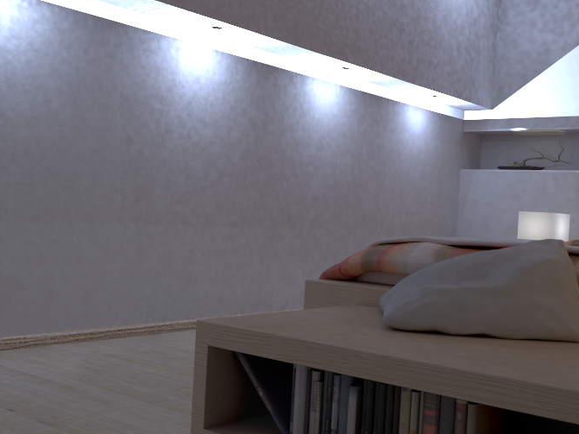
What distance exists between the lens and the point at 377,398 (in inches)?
61.4

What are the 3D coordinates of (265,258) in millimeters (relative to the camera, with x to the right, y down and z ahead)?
(-122, 213, 3949)

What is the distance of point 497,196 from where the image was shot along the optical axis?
5.25m

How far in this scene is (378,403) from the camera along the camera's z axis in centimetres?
156

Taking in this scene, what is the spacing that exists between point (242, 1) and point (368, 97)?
1.34 meters

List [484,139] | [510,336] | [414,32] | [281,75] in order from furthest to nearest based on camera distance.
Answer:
[484,139], [414,32], [281,75], [510,336]

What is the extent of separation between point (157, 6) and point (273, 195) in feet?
3.88

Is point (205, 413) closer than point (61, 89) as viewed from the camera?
Yes

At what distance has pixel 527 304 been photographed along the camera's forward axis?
174 centimetres

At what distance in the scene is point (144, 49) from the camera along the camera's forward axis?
333cm

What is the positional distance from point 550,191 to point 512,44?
107 cm

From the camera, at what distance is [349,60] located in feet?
13.2

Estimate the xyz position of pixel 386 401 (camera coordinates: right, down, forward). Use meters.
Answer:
(0.20, 0.38, 1.55)

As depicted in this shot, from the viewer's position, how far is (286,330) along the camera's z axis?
1.70 meters

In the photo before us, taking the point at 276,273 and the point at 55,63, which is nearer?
the point at 55,63

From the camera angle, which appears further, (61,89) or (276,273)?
(276,273)

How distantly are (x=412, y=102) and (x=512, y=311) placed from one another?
3.34 meters

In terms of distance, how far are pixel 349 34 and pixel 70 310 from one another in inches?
78.7

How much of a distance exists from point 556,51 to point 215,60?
2555 mm

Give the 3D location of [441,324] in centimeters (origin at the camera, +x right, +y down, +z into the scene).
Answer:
(35, 25, 173)

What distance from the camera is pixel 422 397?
4.88ft

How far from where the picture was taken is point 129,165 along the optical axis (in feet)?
10.8

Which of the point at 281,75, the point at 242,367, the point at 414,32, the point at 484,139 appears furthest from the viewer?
the point at 484,139
